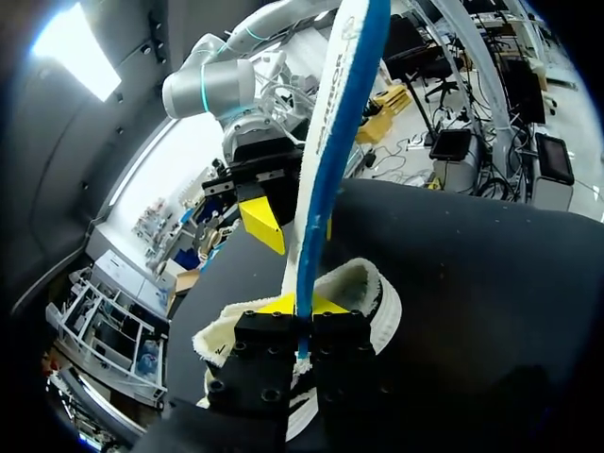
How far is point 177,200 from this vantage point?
12.833 feet

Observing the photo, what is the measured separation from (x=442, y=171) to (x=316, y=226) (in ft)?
3.329

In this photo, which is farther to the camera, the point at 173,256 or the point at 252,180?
the point at 173,256

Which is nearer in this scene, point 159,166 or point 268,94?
point 268,94

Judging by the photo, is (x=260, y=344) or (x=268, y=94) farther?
(x=268, y=94)

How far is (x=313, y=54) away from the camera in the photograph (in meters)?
4.213

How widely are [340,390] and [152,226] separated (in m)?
5.141

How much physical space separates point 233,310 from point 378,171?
1729 millimetres

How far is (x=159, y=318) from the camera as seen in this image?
2.606 metres

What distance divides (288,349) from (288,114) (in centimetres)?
202.4

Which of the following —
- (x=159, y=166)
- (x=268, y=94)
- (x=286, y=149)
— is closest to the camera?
(x=286, y=149)

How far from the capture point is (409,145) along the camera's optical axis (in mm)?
1542

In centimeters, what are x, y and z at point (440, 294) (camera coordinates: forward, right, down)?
(13.3, 11.6, 6.3)

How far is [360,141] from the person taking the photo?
6.741 ft

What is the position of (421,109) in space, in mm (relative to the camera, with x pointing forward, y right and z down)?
(1155, 897, -861)

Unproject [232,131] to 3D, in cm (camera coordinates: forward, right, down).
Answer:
(24.3, -9.8, -12.4)

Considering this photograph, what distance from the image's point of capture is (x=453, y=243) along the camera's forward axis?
0.495 ft

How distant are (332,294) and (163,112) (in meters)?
4.839

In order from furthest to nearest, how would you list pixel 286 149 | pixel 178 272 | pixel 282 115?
pixel 178 272, pixel 282 115, pixel 286 149

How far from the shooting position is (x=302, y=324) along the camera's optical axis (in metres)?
0.092

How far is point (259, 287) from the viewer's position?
32.0 cm

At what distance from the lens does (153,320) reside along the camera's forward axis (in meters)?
2.467

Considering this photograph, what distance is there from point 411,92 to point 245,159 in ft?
5.070
